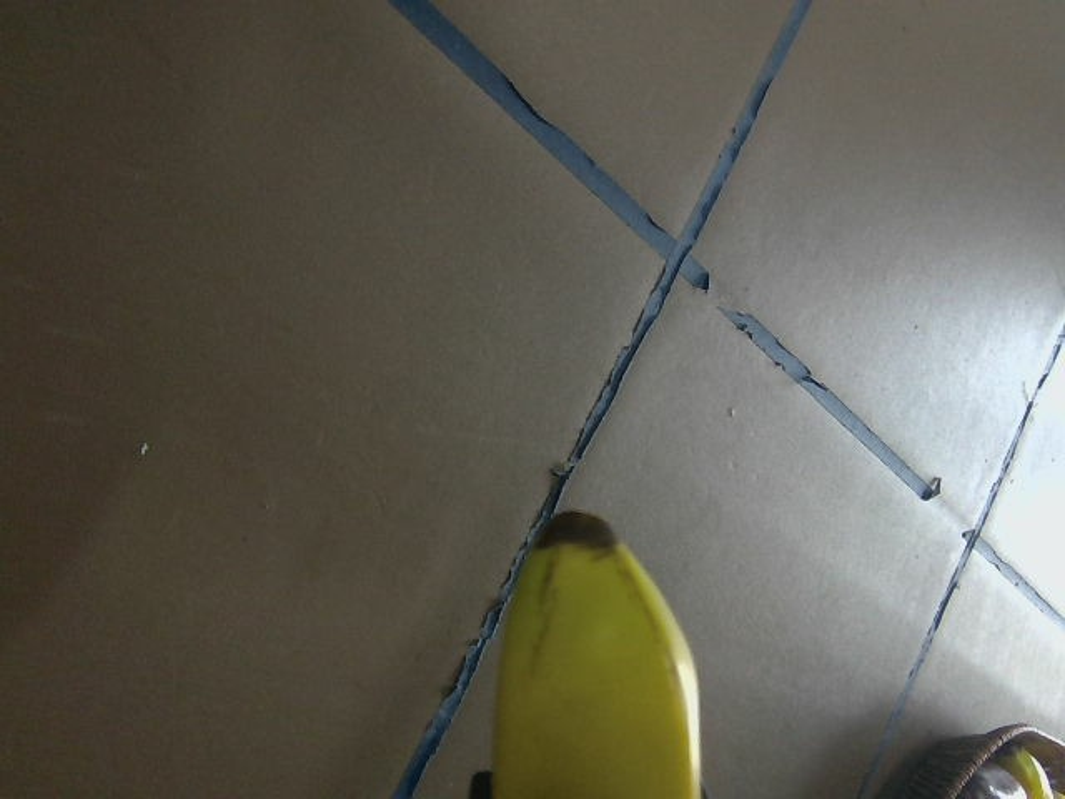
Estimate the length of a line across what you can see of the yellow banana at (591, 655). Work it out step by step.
Actual size ~ 2.9 cm
Edge pixels: (503, 655), (689, 655)
Size in the image = 689 - 503 = 186 px
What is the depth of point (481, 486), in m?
0.315
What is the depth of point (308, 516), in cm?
27.5
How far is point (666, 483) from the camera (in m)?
0.378
